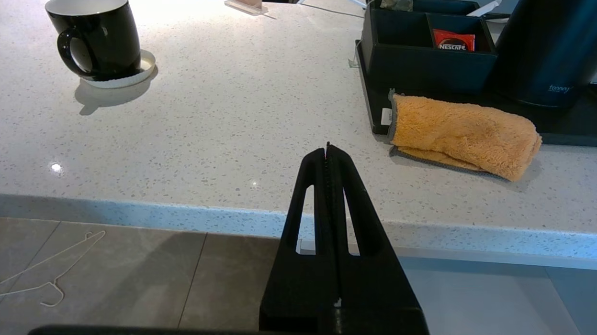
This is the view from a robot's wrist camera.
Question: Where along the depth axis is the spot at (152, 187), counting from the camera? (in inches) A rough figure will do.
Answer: 11 in

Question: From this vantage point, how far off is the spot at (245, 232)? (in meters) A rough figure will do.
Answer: 0.29 m

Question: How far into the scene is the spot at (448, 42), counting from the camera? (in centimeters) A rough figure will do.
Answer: 42 cm

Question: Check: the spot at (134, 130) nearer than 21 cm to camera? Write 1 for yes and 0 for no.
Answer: 0

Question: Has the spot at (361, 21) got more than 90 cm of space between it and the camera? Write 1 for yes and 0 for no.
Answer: 0

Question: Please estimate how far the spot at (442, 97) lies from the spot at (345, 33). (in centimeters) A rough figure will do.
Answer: 23 cm

